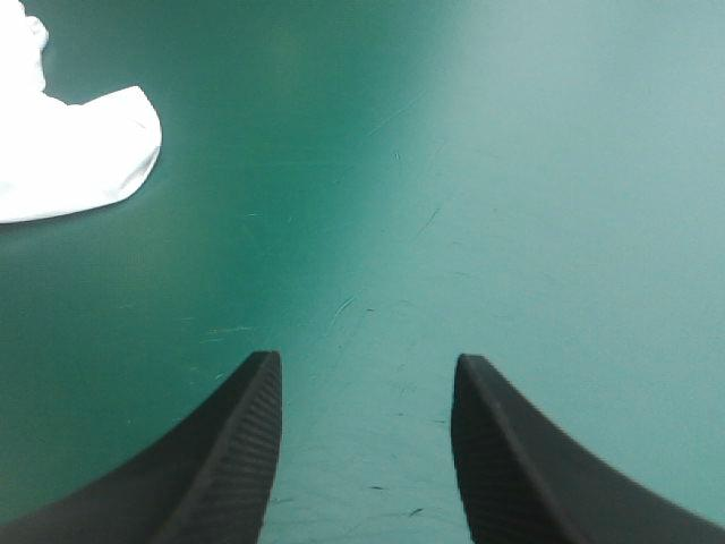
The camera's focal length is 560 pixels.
Find: distance between gripper tips and the white cloth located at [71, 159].
1. 150 mm
2. 293 mm
2.
